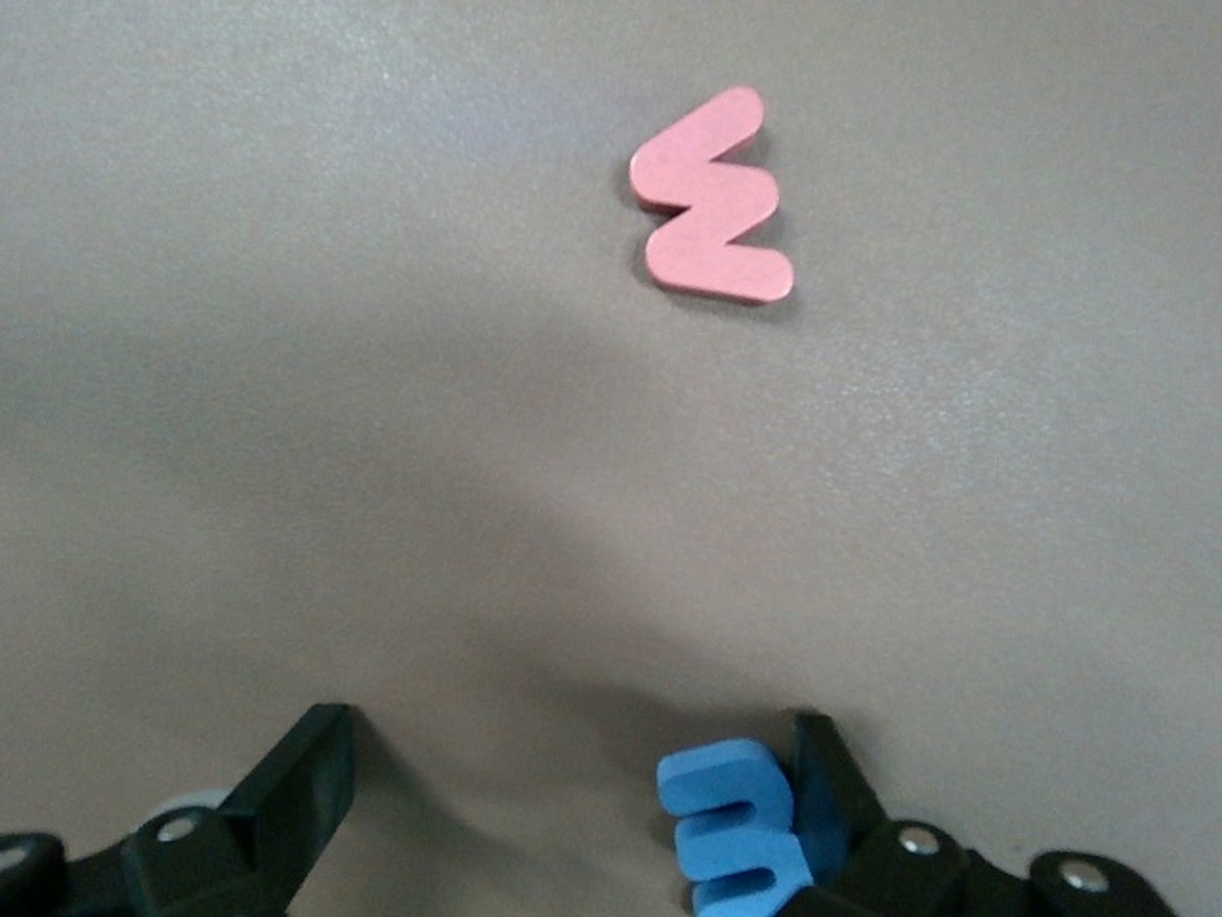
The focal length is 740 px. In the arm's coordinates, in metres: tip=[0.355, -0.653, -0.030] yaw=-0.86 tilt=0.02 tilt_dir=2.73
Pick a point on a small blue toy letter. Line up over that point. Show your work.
Small blue toy letter: at (728, 791)
Where the gripper would land: (570, 746)
Error right in the picture: about 0.031 m
Error up in the picture: about 0.005 m (measured in the arm's xy plane; from this camera angle, the point appears below the landing spot)
Picture right, in the arm's axes = (cos(yaw), sin(yaw)) = (cos(-0.86), sin(-0.86)) = (0.652, -0.758)
Picture up, in the arm's axes = (-sin(yaw), cos(yaw)) = (0.758, 0.652)
Move = error right * picture right + error up * picture up = 0.031 * (0.652, -0.758) + 0.005 * (0.758, 0.652) = (0.024, -0.020) m
New position = tip + move = (0.355, -0.653) + (0.024, -0.020) = (0.379, -0.673) m
Distance to move = sqrt(0.024^2 + (-0.020)^2) = 0.031 m
Lined up already (within 0.02 m)? 0.031 >= 0.02, so no
